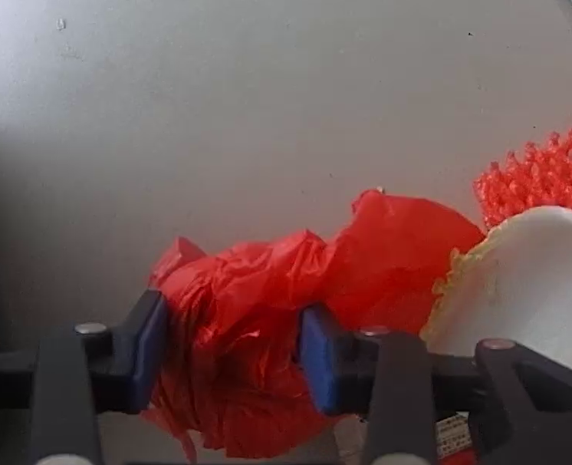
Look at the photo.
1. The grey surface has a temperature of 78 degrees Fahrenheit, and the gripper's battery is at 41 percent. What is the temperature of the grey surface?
The grey surface is at 78 degrees Fahrenheit.
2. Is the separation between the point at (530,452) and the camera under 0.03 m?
Nope
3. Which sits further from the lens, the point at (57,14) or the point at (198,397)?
The point at (57,14)
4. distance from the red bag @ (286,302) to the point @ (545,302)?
0.104 m
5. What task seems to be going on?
picking up or moving crumpled red plastic
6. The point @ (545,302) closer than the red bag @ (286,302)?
Nope
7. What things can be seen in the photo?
crumpled red plastic, bumpy red object, white object with yellowish edge, gripper, grey surface
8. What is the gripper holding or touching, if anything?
It has a crumpled piece of thin red plastic between its fingers.
